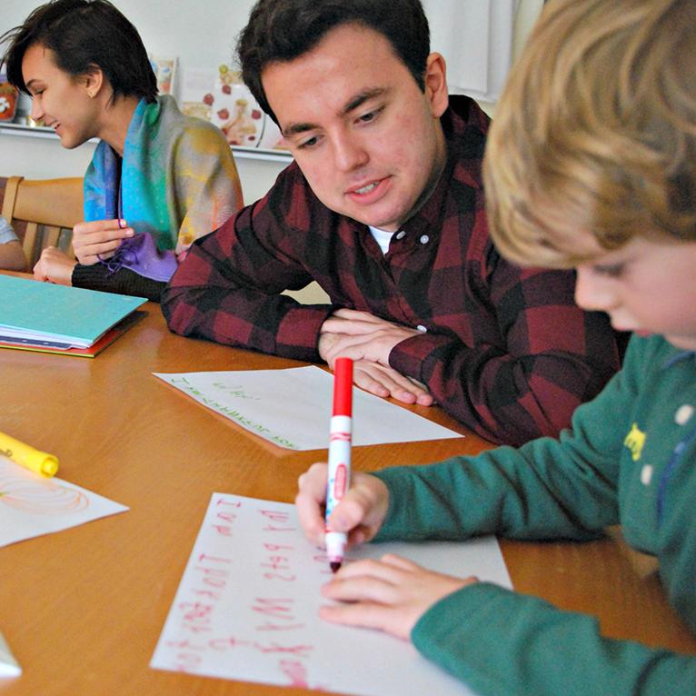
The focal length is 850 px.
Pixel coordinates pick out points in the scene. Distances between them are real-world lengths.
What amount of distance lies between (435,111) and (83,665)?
93cm

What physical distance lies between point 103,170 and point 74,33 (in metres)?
0.33

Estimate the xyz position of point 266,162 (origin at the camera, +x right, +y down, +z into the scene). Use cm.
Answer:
(-28, -63, 290)

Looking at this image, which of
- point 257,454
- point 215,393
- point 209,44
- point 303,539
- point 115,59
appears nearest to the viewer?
point 303,539

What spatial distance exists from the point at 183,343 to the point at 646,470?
2.74 feet

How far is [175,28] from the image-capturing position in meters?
2.84

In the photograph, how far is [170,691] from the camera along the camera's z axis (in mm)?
478

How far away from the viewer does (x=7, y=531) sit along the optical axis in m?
0.65

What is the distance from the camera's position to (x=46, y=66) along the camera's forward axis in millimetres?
2029

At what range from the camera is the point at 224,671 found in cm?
50

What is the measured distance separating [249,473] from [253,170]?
88.2 inches

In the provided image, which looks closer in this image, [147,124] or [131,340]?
[131,340]

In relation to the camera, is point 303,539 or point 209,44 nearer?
point 303,539

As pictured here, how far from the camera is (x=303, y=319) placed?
4.20 ft

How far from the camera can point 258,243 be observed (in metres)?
1.44

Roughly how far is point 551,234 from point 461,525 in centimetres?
27

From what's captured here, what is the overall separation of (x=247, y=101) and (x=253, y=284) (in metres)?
1.50

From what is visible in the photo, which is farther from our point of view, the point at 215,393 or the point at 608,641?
the point at 215,393

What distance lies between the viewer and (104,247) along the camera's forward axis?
1.63 metres

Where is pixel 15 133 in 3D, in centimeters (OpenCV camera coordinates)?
(-118, -76, 302)

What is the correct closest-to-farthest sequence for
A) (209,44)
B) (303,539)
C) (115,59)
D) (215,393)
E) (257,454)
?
(303,539) < (257,454) < (215,393) < (115,59) < (209,44)

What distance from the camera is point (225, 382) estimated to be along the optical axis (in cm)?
111

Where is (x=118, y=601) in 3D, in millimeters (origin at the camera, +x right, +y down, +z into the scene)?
(-153, 169, 567)
